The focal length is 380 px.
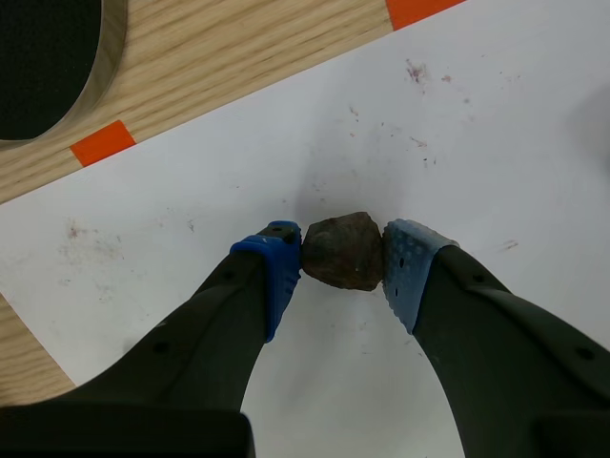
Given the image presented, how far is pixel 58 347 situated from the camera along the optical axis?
0.484ft

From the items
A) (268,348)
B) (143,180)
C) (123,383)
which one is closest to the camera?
(123,383)

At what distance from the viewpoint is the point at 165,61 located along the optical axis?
10.5cm

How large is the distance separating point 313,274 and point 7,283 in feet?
0.368

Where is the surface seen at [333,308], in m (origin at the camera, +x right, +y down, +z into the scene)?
(0.009, 0.026, 0.135)

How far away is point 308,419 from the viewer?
158 millimetres

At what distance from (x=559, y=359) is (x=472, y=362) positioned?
2.6 cm

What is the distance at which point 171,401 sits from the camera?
0.206 feet

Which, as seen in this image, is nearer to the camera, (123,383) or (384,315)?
(123,383)

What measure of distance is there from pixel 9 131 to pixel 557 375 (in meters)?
0.142

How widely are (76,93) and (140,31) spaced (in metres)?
0.025

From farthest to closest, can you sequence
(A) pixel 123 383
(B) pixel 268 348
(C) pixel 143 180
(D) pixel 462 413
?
1. (B) pixel 268 348
2. (C) pixel 143 180
3. (D) pixel 462 413
4. (A) pixel 123 383

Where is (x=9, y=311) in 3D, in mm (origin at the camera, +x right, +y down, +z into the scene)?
(-115, 29, 142)

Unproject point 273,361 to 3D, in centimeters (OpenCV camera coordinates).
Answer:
(-1.4, 4.9, 14.6)

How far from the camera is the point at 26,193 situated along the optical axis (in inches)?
4.79

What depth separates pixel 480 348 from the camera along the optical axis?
84 millimetres

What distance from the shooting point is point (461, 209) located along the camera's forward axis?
4.67 inches

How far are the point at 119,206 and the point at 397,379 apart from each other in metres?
0.120

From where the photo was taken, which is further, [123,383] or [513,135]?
[513,135]

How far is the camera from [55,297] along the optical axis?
0.451ft

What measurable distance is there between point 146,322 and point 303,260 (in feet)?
0.214

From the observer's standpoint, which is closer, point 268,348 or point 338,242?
point 338,242

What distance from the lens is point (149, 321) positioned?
0.140 m
